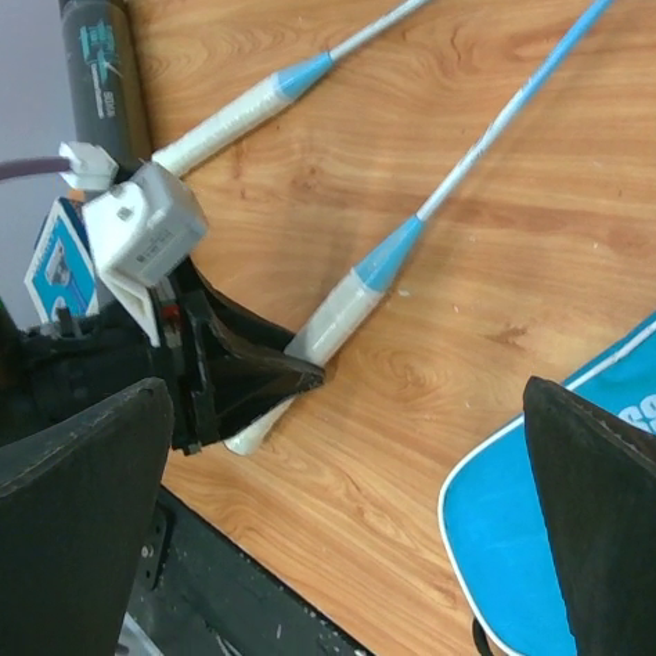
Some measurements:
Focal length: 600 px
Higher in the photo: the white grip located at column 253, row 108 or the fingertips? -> The white grip located at column 253, row 108
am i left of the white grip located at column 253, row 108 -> Nope
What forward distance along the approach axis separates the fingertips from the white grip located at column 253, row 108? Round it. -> 33 cm
